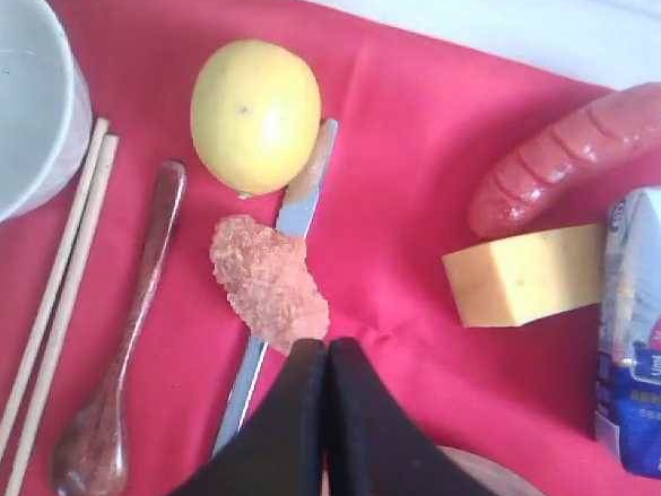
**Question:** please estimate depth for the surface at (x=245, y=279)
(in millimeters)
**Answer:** About 244 mm from the camera.

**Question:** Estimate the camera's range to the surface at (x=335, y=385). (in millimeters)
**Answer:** 97 mm or so.

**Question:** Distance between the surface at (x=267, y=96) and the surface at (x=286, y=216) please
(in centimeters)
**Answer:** Close to 7 cm.

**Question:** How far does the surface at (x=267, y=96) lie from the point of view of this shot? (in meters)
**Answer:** It's 0.22 m away.

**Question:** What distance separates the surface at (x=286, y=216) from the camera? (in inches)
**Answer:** It's 11 in away.

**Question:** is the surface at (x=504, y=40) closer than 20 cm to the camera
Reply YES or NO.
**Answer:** NO

